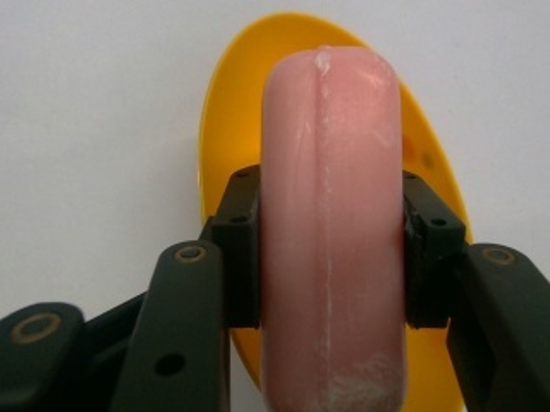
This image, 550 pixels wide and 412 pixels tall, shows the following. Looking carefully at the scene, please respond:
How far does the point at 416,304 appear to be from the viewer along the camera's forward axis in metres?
0.073

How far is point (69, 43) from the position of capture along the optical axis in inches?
6.27

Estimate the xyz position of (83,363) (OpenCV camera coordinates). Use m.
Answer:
(-0.029, 0.024, 0.058)

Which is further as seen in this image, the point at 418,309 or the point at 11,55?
the point at 11,55

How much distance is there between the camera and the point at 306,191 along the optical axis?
2.80 inches

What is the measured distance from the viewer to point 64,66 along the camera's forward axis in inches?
6.21

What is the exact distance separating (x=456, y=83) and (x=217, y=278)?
0.514ft

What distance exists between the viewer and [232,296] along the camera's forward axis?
0.257ft

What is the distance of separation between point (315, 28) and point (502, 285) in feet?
0.285

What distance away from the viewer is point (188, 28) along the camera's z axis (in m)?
0.164

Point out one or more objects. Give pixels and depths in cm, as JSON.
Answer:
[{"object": "yellow oval dish", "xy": [227, 146], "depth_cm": 11.1}]

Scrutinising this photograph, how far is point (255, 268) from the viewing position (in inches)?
3.05

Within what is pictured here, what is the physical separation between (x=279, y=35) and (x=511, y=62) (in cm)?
13.0

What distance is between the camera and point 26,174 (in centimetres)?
15.0

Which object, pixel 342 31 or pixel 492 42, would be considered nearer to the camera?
pixel 342 31

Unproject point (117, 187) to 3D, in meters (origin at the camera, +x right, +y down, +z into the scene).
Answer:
(-0.062, -0.007, 0.152)

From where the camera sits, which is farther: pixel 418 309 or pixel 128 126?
pixel 128 126
